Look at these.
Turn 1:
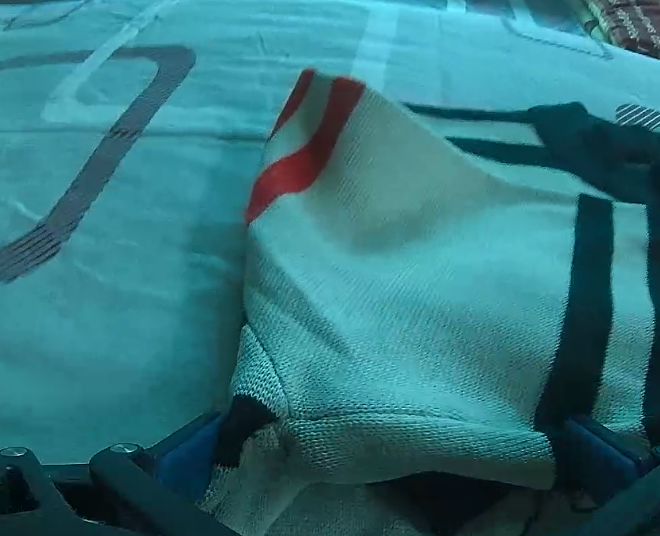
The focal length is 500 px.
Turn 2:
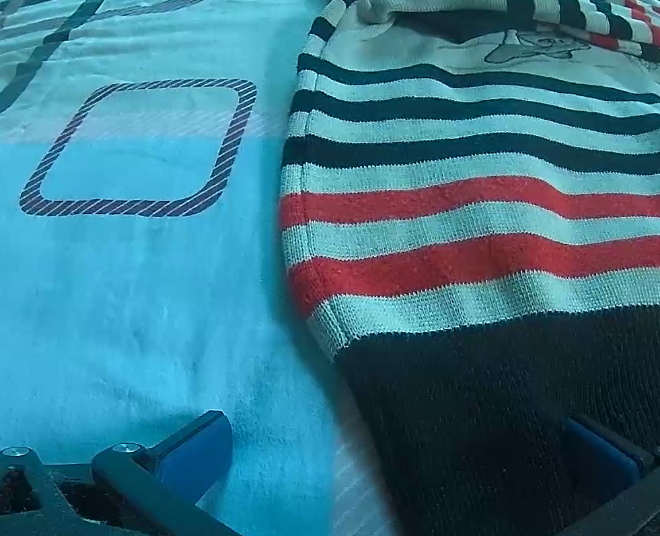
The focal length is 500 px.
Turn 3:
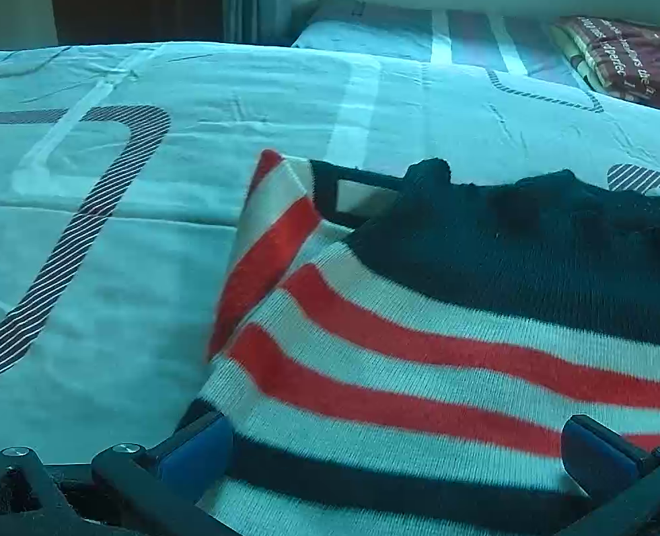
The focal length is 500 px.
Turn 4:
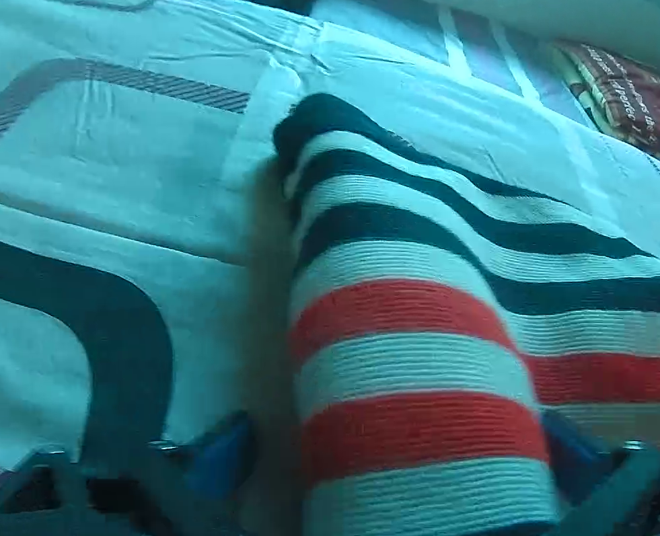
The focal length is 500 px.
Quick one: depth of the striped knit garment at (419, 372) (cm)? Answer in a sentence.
From the look of it, the striped knit garment at (419, 372) is 11.4 centimeters from the camera.
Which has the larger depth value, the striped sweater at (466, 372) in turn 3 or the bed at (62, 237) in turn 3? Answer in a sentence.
Between the striped sweater at (466, 372) in turn 3 and the bed at (62, 237) in turn 3, the greater distance from the camera belongs to the bed.
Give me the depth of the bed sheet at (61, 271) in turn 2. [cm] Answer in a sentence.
The bed sheet at (61, 271) in turn 2 appears at a camera distance of 18.9 centimeters.
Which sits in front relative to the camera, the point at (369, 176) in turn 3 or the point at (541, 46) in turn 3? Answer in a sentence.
Of the point at (369, 176) in turn 3 and the point at (541, 46) in turn 3, the lower depth value goes to the point at (369, 176) in turn 3.
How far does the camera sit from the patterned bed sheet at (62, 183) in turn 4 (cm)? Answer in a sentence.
The camera is separated from the patterned bed sheet at (62, 183) in turn 4 by 17.0 centimeters.
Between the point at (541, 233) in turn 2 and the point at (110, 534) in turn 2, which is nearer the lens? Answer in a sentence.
Of the point at (110, 534) in turn 2 and the point at (541, 233) in turn 2, nearest the camera position is the point at (110, 534) in turn 2.
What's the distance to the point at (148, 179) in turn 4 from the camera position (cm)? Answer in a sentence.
Measured from the camera, the point at (148, 179) in turn 4 is 18.4 centimeters away.
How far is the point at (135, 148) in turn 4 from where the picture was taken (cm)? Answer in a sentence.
In camera coordinates, the point at (135, 148) in turn 4 has a depth of 19.2 centimeters.
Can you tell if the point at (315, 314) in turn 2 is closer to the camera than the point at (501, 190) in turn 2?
yes
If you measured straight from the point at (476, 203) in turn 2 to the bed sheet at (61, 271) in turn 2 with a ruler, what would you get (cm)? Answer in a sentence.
Measured point to point, the point at (476, 203) in turn 2 and the bed sheet at (61, 271) in turn 2 are 17.1 centimeters apart.
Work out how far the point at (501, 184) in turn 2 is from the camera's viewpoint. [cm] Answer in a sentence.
Measured from the camera, the point at (501, 184) in turn 2 is 19.4 centimeters away.
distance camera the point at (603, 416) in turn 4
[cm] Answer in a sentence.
The point at (603, 416) in turn 4 appears at a camera distance of 14.7 centimeters.
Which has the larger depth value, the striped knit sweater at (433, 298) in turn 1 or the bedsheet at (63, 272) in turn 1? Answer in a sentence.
Of the striped knit sweater at (433, 298) in turn 1 and the bedsheet at (63, 272) in turn 1, the one with the larger depth is the bedsheet.
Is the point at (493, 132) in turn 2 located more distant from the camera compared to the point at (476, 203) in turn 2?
yes
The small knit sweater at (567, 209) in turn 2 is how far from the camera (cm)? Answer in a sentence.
The distance from the camera to the small knit sweater at (567, 209) in turn 2 comes out to 19.2 centimeters.
